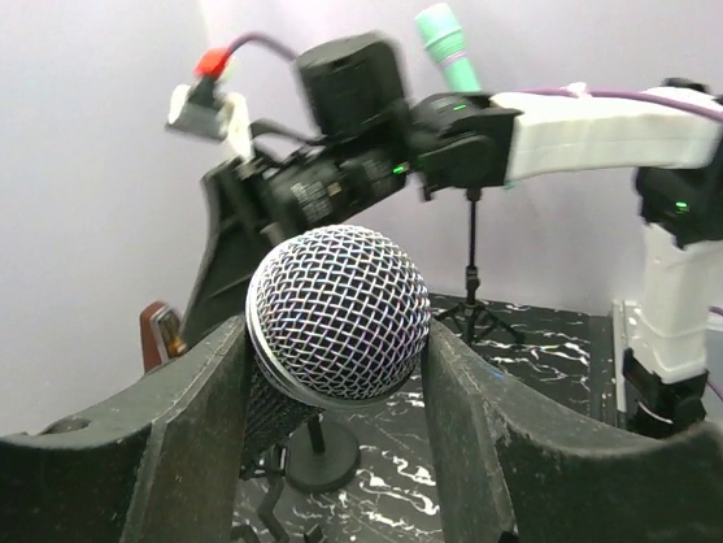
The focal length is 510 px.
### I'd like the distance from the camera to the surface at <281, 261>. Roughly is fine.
Roughly 5 inches.

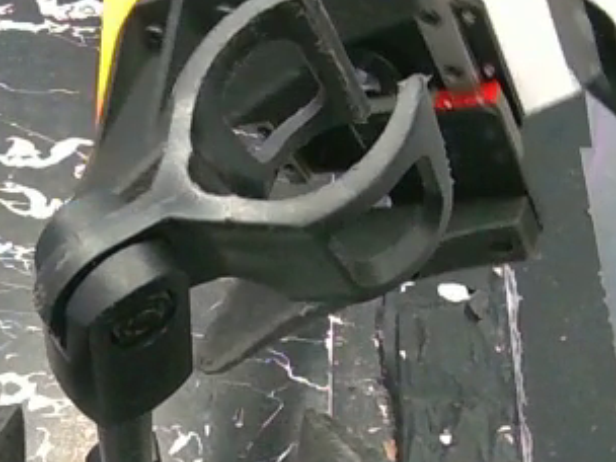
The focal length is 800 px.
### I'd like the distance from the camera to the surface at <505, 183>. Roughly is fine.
Roughly 11 inches.

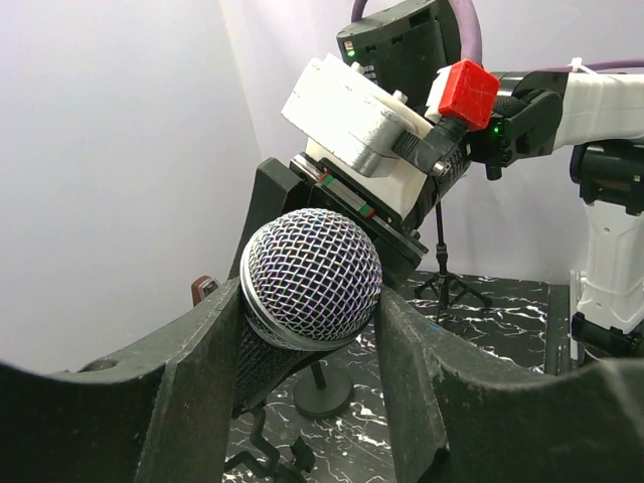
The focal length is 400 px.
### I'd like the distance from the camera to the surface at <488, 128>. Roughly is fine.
Roughly 10 inches.

